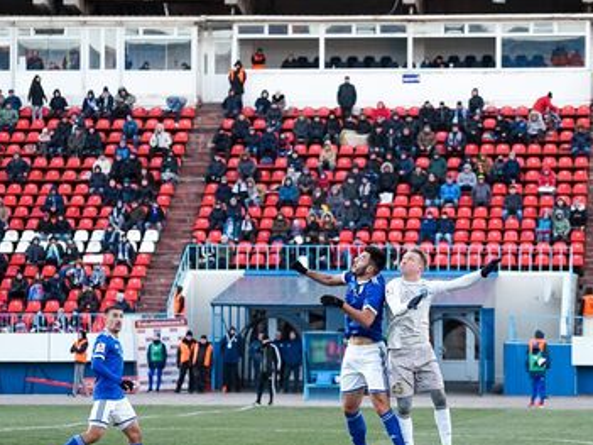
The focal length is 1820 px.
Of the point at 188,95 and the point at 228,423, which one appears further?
the point at 188,95

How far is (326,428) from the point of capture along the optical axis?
103ft

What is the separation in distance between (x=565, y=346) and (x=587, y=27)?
53.9ft

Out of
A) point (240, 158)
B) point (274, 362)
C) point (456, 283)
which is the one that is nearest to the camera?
point (456, 283)

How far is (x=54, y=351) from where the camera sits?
157ft

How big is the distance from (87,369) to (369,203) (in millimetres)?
9698

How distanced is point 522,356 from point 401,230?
6.80 metres

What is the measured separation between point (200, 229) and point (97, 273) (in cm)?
365

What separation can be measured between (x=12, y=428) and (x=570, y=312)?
2020 centimetres

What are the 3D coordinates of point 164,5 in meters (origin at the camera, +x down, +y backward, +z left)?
(-7.52, -63.61, 4.58)

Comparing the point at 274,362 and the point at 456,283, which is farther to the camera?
the point at 274,362

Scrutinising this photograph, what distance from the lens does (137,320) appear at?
155 feet

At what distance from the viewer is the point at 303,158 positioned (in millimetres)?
55497

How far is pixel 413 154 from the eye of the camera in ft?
180

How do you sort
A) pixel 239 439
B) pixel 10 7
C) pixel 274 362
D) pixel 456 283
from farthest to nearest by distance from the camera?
pixel 10 7
pixel 274 362
pixel 239 439
pixel 456 283

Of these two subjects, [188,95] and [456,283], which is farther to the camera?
[188,95]

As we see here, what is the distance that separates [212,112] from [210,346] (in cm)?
1474

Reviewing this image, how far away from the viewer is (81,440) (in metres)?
19.7

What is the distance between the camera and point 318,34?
201ft

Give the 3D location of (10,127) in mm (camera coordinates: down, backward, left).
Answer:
(-3027, -58584, 9137)

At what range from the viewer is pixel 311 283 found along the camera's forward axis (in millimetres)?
50080

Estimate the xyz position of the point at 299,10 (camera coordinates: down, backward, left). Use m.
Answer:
(-7.45, -64.46, -0.12)

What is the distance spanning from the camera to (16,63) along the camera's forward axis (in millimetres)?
62084
